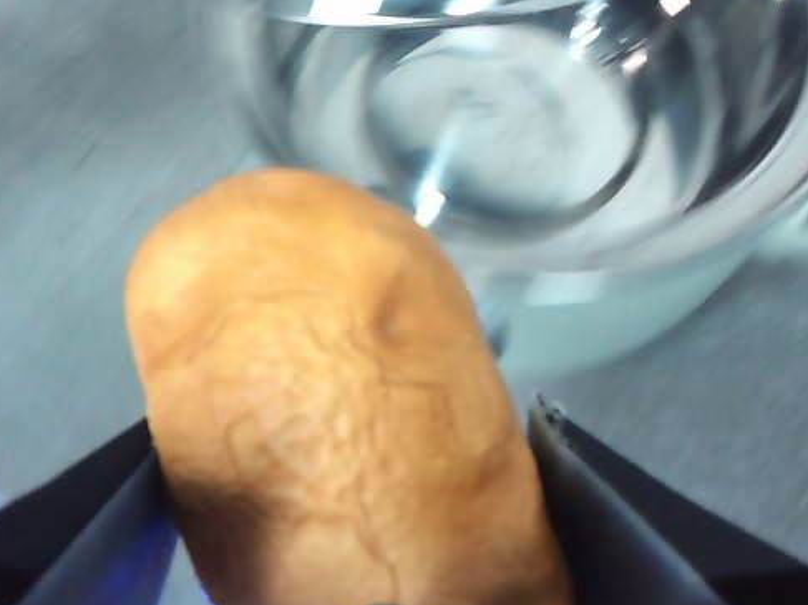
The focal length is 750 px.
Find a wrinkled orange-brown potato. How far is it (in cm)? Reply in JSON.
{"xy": [345, 459], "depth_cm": 8.7}
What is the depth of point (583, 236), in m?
0.341
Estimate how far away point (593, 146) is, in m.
0.355
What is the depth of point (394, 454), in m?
0.088
